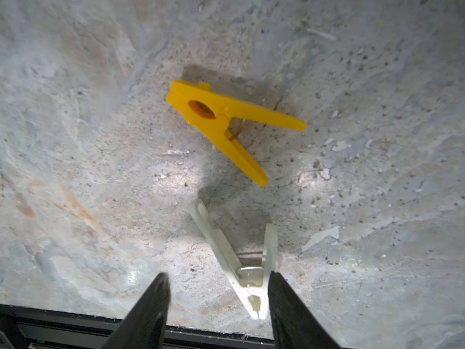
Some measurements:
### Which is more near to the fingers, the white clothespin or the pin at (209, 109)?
the white clothespin

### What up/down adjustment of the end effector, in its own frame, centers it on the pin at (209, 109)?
0.073 m up

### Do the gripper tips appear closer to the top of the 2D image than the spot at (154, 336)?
yes

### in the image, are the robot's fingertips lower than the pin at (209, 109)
yes

